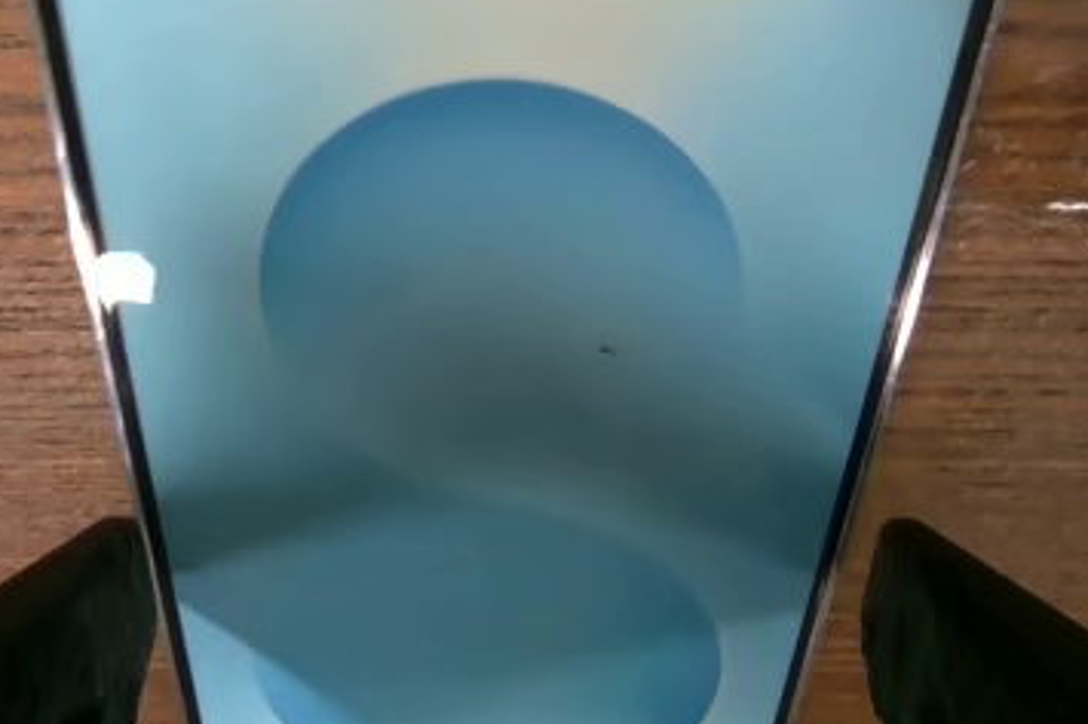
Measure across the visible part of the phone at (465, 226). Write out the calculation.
Real size ~ 7.4 cm
Opposite edges: (71, 218), (929, 237)
Size in pixels = sqrt((929 - 71)**2 + (237 - 218)**2) = 858 px
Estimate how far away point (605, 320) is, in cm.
8.6
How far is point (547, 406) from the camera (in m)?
0.091
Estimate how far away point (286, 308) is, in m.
0.086
